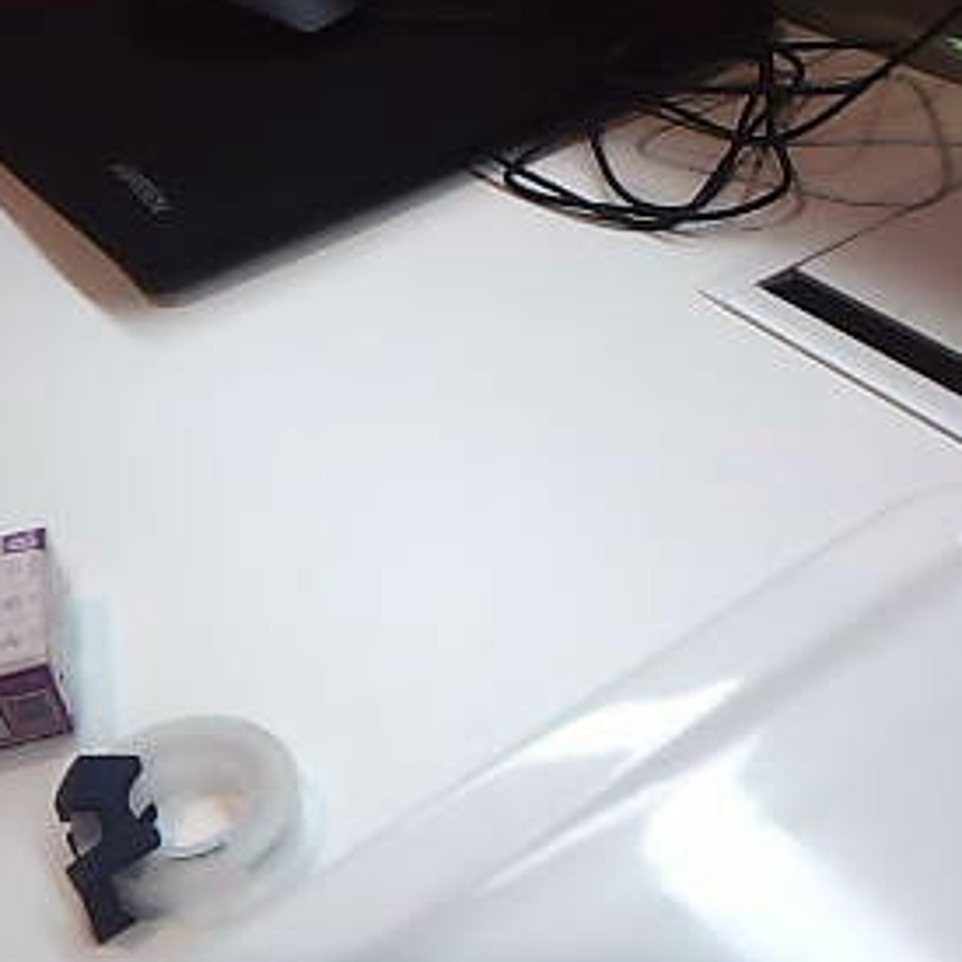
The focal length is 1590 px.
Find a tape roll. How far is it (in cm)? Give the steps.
Pixel: (222, 792)
Endpoints: (204, 718), (210, 914)
Apparent span = sqrt((210 - 204)^2 + (914 - 718)^2) = 196 px
True span ≈ 4.5 cm
Depth = focal length * true span / apparent span = 1590 * 4.5 / 196 = 36.5 cm
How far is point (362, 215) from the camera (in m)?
0.56
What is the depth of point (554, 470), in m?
0.43
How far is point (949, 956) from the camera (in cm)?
29.2
